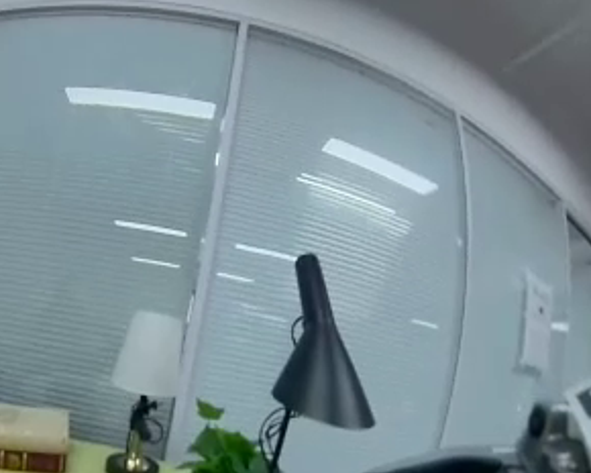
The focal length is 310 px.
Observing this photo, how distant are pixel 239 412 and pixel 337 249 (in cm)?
64.7

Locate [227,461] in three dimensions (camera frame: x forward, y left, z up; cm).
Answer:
(41.2, 8.7, -36.5)

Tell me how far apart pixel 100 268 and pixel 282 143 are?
0.77 meters

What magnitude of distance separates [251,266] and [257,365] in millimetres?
319

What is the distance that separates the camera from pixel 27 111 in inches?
34.17

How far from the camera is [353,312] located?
1109mm

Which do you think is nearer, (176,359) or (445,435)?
(176,359)

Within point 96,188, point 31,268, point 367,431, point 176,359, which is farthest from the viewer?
point 367,431

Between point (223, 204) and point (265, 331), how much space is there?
0.43 metres

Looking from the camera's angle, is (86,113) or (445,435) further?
(445,435)

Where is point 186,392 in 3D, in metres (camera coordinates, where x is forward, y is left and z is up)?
(0.788, 0.300, -0.453)

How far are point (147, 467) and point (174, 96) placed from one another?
120.5cm

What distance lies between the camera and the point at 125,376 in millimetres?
502

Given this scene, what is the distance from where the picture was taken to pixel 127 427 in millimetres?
682

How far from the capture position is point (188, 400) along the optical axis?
783mm

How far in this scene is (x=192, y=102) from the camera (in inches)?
44.01

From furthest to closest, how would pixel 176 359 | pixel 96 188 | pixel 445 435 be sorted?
pixel 445 435 → pixel 96 188 → pixel 176 359

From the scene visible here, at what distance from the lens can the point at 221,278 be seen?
0.95m

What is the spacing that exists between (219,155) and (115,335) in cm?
69.3

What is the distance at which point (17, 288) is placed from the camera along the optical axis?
0.67 m

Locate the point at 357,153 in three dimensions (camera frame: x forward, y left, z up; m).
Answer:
(1.331, -0.248, 0.324)

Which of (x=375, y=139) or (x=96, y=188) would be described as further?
(x=375, y=139)

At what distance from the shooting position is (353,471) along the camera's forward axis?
952 mm
